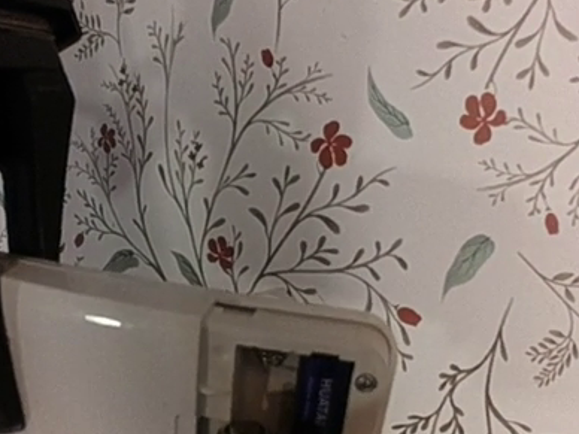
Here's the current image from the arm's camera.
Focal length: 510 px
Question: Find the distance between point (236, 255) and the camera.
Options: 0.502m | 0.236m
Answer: 0.236m

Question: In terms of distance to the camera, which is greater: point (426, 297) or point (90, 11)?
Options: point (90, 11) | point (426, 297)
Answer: point (90, 11)

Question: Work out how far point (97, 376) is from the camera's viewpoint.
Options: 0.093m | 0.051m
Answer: 0.093m

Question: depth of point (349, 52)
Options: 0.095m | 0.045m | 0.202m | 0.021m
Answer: 0.202m

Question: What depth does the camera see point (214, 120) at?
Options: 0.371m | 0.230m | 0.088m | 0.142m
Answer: 0.230m

